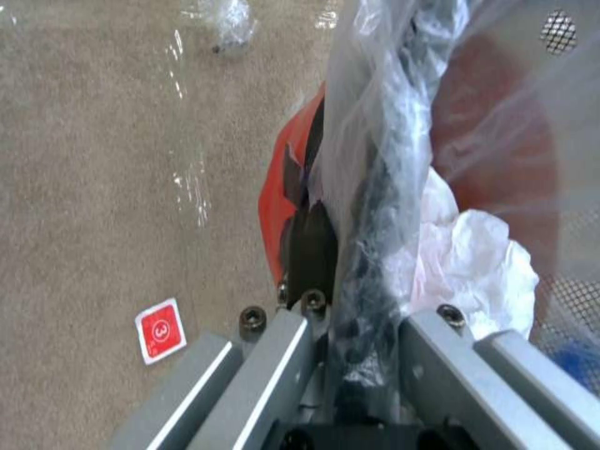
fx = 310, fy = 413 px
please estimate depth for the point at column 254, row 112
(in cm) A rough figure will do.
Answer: 46 centimetres or so.
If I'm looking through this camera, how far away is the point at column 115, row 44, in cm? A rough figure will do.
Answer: Looks like 40 centimetres.
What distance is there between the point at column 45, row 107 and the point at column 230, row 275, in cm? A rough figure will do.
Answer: 27 centimetres
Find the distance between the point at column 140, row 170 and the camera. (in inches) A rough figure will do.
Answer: 16 inches or so.
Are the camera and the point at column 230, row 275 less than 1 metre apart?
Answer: yep
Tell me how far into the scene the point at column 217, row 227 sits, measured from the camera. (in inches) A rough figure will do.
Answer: About 17 inches.
